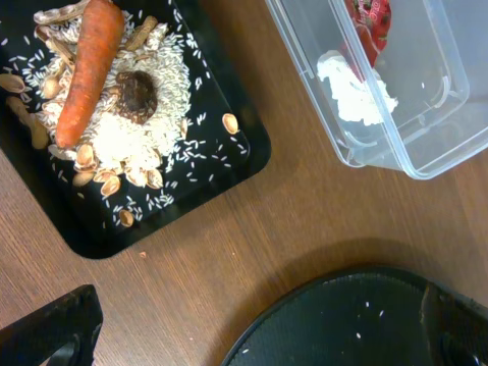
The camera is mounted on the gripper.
Teleop check — nudging the hand 0.4 m forward, would it still be short of the shallow black tray @ (80, 215)? (yes/no) no
Teleop check — nudging the hand 0.1 m forward, would it still be short of the carrot? (yes/no) yes
In the image, to point at the carrot, up or down for the end effector? Use a full sentence. To be aimed dead at the carrot, I should move in my camera view up.
sideways move needed to align with the carrot? Use a full sentence. The left/right displacement of the carrot relative to the tool tip is 0.126 m to the left.
Side offset from my fingertips to the shallow black tray @ (80, 215)? Use a full sentence. Laterally, the shallow black tray @ (80, 215) lies away from the gripper tips by 0.162 m to the left.
